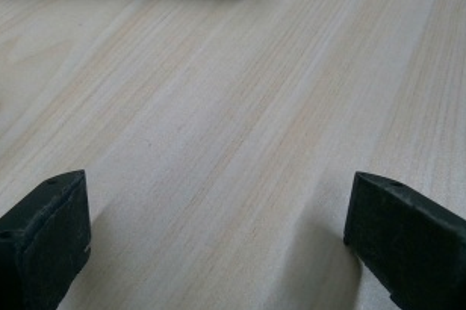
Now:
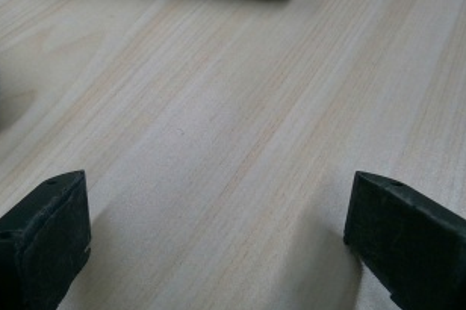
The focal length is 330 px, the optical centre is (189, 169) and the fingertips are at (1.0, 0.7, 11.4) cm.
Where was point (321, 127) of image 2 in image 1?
[290, 135]
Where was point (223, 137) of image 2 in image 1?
[190, 147]
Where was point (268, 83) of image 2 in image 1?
[238, 91]
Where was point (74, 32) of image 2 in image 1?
[42, 42]
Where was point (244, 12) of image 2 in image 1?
[215, 18]
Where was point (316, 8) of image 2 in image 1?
[288, 12]
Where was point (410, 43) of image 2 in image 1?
[381, 47]
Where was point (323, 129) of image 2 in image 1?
[291, 137]
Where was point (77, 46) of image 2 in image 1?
[44, 56]
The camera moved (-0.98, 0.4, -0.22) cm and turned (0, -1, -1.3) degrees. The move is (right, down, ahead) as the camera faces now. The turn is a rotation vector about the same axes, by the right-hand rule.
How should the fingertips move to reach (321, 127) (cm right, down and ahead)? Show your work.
In image 1: (290, 135)
Lens distortion: small
With the camera's turn undone = (290, 135) rotated by (0, 1, 1.3) degrees = (297, 137)
Shift in x = 297 - 321 = -24 px
Pixels from centre = 297 - 189 = 108 px
Depth = (focal length * move right - pixels from centre * move ahead) / shift = (330 * (-0.98) - 108 * (-0.22)) / (-24) = (-323.4 - (-23.76)) / (-24) = -299.64 / (-24) = 12.5 cm
Right of the camera = (x - centre x) * depth / focal length = (321 - 189) * 12.5 / 330 = 5.0 cm
Down from the camera = (y - centre y) * depth / focal length = (127 - 169) * 12.5 / 330 = -1.6 cm
From the fingertips = (right, down, depth) - fingertips = (5.0, -1.6, 12.5) - (1.0, 0.7, 11.4) = (4.0, -2.3, 1.1) cm
Would closing now pinch that exact spot? no
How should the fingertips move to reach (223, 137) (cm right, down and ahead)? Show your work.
In image 1: (190, 147)
Lens distortion: small
With the camera's turn undone = (190, 147) rotated by (0, 1, 1.3) degrees = (196, 147)
Shift in x = 196 - 223 = -27 px
Pixels from centre = 196 - 189 = 7 px
Depth = (focal length * move right - pixels from centre * move ahead) / shift = (330 * (-0.98) - 7 * (-0.22)) / (-27) = (-323.4 - (-1.54)) / (-27) = -321.86 / (-27) = 11.9 cm
Right of the camera = (x - centre x) * depth / focal length = (223 - 189) * 11.9 / 330 = 1.2 cm
Down from the camera = (y - centre y) * depth / focal length = (137 - 169) * 11.9 / 330 = -1.2 cm
From the fingertips = (right, down, depth) - fingertips = (1.2, -1.2, 11.9) - (1.0, 0.7, 11.4) = (0.2, -1.9, 0.5) cm
Would closing now pinch that exact spot? maybe
